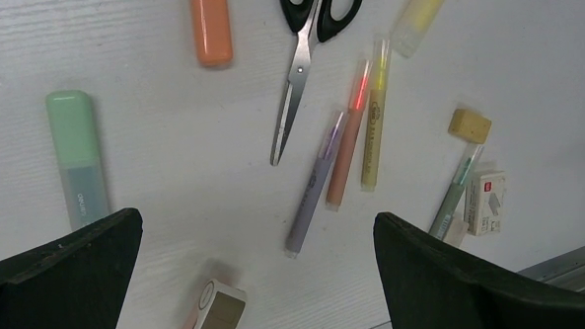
Operator: How far does the small white box at (486,188) lie from the point of view of this shot (mm)? Digits only.
Robot: 344
Operator: How far does the orange marker at (219,35) lie from the point of view of this shot (mm)? Digits only.
Robot: 244
Operator: Sideways, where's the orange marker at (219,35) compared to the fingertips (mm)? Digits only. Use signs: + is left.
Robot: 27
Operator: Tell me the sideways offset of the small white box at (486,188) relative to the end effector. I need it in mm. Digits only. Positive means left.
Robot: -201
